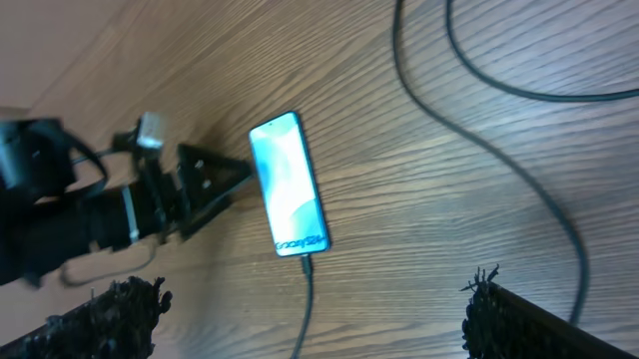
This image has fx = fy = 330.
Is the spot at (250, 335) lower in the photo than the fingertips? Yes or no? yes
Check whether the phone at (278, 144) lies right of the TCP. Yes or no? no
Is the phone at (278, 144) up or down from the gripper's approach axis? down
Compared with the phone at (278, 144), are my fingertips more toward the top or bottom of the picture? bottom
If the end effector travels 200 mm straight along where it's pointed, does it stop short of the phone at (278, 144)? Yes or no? yes
